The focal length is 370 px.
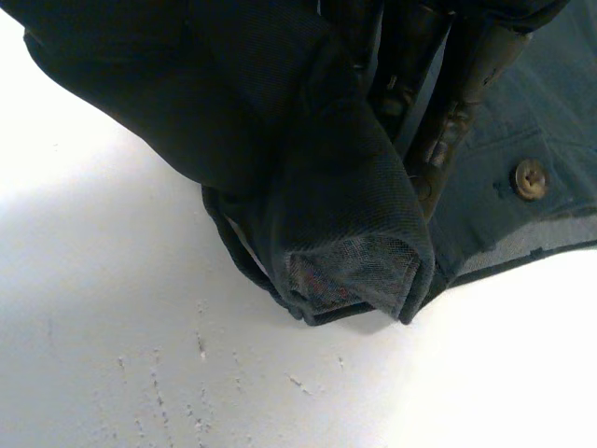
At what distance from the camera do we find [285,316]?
119mm

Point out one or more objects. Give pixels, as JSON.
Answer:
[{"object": "small round button", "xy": [531, 178]}]

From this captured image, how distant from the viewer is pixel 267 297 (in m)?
0.119
